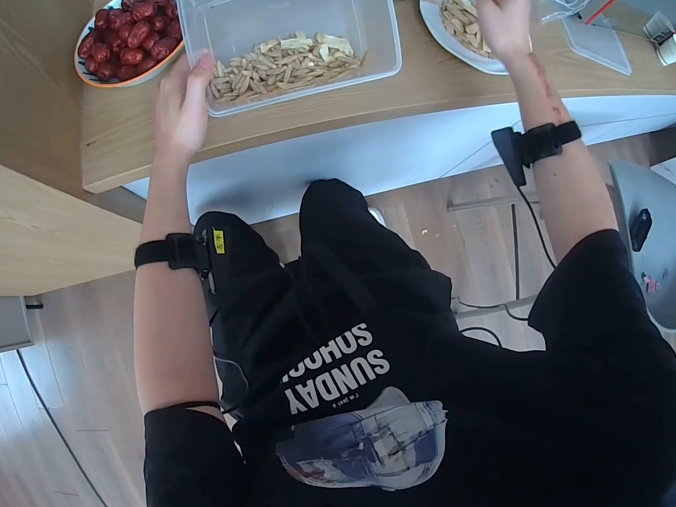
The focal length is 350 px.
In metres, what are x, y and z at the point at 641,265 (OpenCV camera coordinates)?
(0.720, 0.052, 0.588)

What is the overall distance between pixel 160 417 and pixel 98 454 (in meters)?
1.420

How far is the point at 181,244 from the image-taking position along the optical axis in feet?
1.027

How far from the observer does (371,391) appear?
35.6 cm

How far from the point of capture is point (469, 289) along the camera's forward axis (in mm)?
1289

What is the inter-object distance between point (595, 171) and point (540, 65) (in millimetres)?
130

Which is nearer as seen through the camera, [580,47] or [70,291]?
[580,47]

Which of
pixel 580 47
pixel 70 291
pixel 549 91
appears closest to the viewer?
pixel 549 91

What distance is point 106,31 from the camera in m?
0.312

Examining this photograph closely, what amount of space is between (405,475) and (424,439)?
3.6 centimetres

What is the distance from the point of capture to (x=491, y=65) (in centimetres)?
40.4

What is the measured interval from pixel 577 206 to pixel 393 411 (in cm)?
27.2

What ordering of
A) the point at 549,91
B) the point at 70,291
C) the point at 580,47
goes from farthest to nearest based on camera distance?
the point at 70,291 → the point at 580,47 → the point at 549,91

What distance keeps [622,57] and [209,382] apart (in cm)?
92.0

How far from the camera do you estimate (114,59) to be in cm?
32.4

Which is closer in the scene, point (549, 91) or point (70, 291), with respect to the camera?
point (549, 91)

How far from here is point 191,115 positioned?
0.294 metres

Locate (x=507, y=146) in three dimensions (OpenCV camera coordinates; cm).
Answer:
(19.7, -11.9, 35.3)

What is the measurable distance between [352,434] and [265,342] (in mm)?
186

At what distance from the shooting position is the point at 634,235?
0.558m

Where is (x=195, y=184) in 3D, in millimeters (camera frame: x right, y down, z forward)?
(-309, -144, 697)

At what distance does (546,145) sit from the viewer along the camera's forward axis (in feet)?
1.022
